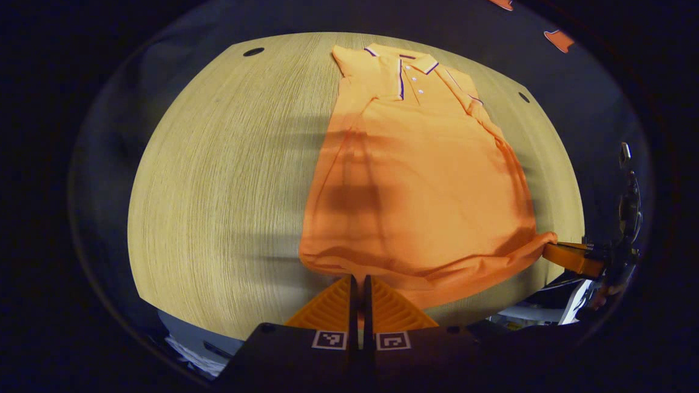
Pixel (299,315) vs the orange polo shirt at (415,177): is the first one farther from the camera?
no

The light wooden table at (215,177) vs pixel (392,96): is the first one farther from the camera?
no

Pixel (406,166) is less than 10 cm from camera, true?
no

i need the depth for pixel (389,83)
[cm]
28.3 cm

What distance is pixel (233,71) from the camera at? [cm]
28.9 cm

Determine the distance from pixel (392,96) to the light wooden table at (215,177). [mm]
307 mm

